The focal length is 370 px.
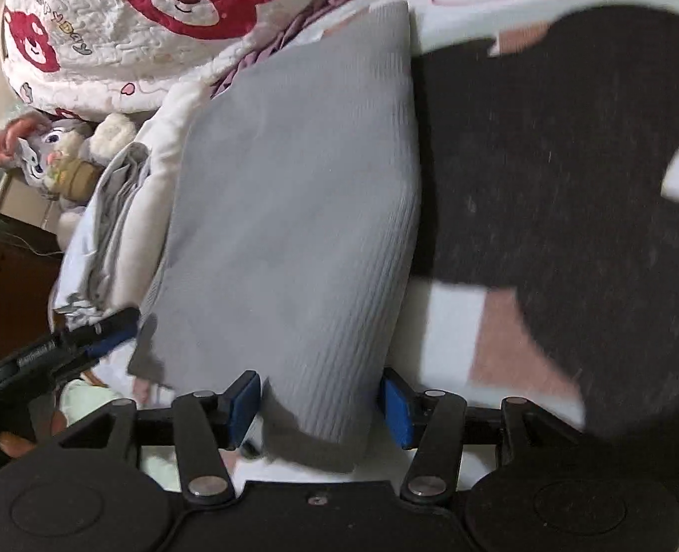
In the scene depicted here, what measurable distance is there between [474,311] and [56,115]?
1.01 meters

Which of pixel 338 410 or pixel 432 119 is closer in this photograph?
pixel 338 410

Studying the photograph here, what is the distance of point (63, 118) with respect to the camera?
67.8 cm

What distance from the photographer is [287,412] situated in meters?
0.13

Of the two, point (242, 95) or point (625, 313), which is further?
point (242, 95)

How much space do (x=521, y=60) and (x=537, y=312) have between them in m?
0.14

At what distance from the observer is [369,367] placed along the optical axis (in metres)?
0.13

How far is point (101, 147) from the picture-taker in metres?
0.62

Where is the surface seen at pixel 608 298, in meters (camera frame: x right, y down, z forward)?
(0.096, 0.006, 0.105)

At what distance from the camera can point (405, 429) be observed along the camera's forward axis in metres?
0.09

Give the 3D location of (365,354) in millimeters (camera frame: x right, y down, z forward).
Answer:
(9, 28, 132)

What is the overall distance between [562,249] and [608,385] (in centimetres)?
5.4

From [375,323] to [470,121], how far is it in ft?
0.39

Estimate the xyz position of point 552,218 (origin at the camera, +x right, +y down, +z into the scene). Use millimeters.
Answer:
(86, -24, 131)

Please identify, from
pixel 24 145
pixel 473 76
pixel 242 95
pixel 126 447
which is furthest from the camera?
pixel 24 145

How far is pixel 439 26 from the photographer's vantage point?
217mm

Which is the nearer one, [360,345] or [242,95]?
[360,345]

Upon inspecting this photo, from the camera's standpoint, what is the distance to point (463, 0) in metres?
0.21

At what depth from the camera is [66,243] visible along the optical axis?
0.62 metres

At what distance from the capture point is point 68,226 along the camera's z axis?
0.61 meters

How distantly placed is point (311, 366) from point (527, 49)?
20.1cm

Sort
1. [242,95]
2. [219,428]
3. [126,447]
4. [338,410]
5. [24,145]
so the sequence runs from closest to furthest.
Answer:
[126,447] < [219,428] < [338,410] < [242,95] < [24,145]

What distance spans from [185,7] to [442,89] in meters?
0.42
